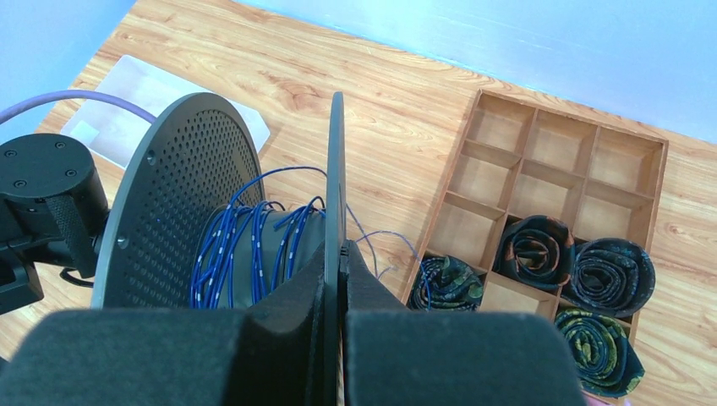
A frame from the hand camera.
Q: If I drew a straight line from the spot at (x=117, y=94) to the spot at (x=265, y=37), how long would it be in cm?
A: The actual distance between the spot at (x=117, y=94) and the spot at (x=265, y=37) is close to 27.9 cm.
Q: Point to a wooden compartment tray, then give the depth in cm.
A: (x=583, y=169), 49.6 cm
Q: Give me the depth of the spot at (x=639, y=313). (in cm)
A: Along the camera's viewing axis, the spot at (x=639, y=313) is 42.0 cm out.
